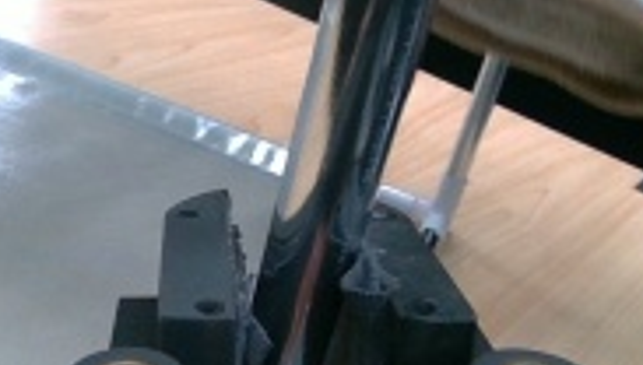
is the surface at column 29, row 61 closer than 1 m to the camera yes
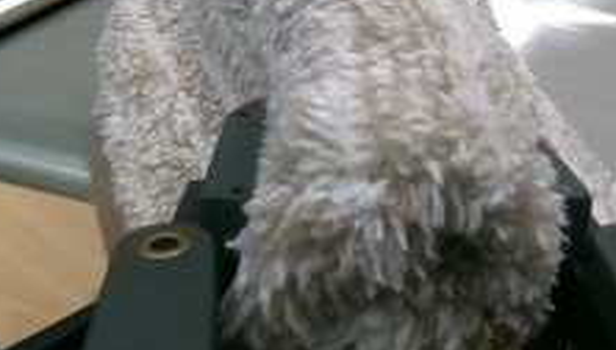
is the surface at column 18, row 245 closer than 0.2 m to the camera no
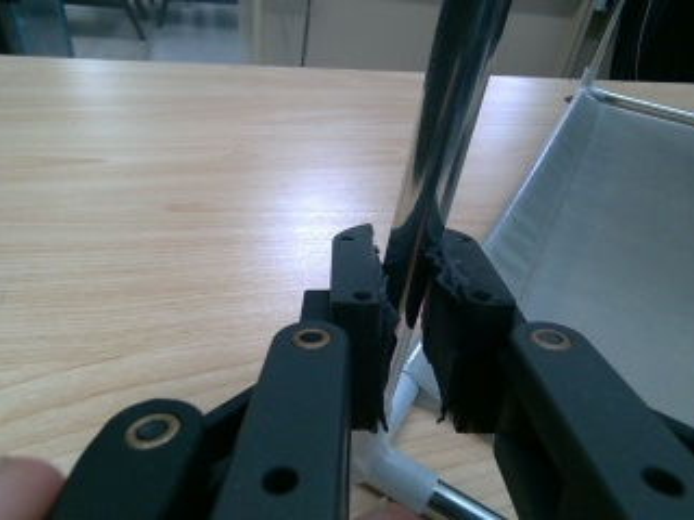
is the surface at column 690, row 280 closer than 0.1 m to the camera no
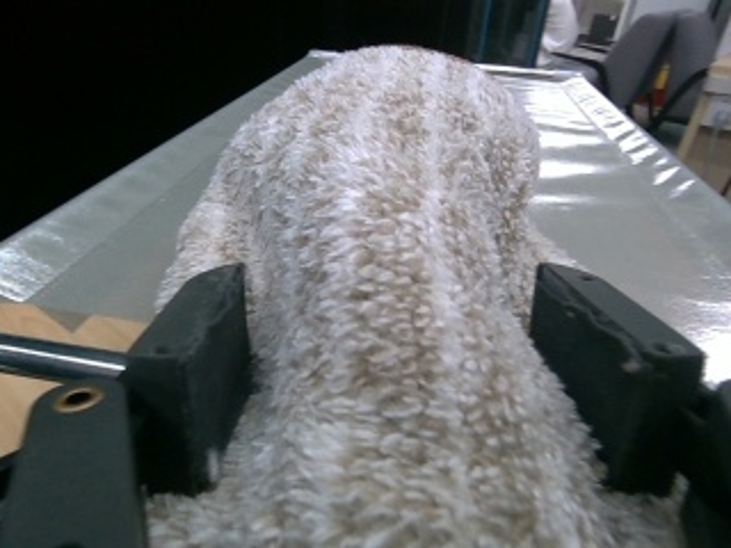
is the surface at column 407, row 343 closer than 0.03 m to the camera no
